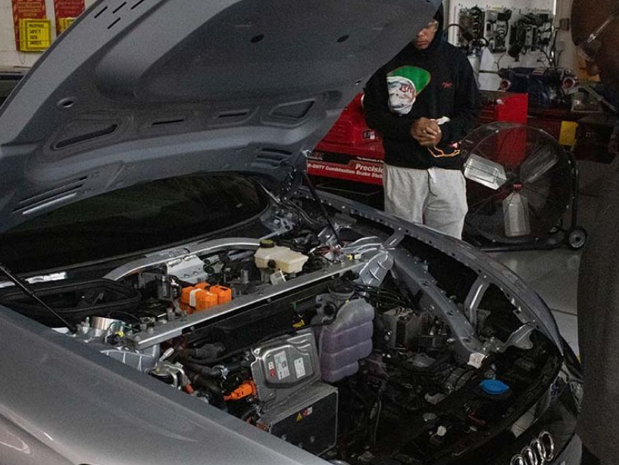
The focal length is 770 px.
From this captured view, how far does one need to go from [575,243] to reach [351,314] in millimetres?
3394

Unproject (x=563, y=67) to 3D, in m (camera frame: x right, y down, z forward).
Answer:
(2.32, -1.51, 6.98)

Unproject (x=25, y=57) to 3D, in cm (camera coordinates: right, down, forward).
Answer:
(-222, -137, 633)

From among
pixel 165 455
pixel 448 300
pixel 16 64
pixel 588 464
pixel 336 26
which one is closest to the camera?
pixel 165 455

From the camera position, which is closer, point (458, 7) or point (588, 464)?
point (588, 464)

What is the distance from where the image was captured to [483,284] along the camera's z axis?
7.45ft

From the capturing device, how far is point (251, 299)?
1.90 m

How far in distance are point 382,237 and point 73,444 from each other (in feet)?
4.73

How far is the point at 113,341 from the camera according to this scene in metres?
1.66

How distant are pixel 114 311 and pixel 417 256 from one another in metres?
1.04

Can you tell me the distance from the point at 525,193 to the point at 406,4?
9.89 ft

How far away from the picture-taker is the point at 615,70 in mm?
1213

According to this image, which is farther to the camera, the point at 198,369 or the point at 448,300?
the point at 448,300

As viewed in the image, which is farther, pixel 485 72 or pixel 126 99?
pixel 485 72

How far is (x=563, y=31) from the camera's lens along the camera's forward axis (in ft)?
23.2

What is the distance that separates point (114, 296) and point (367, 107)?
205cm

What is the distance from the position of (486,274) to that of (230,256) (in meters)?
0.76

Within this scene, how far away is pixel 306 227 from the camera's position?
2.49 metres

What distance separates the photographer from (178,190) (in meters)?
2.36

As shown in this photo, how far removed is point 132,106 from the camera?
5.72 feet

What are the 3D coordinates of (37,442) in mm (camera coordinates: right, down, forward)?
(-442, 343, 1285)

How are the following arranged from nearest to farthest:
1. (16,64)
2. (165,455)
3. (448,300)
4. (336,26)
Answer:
(165,455) < (336,26) < (448,300) < (16,64)

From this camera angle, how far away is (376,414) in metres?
1.82
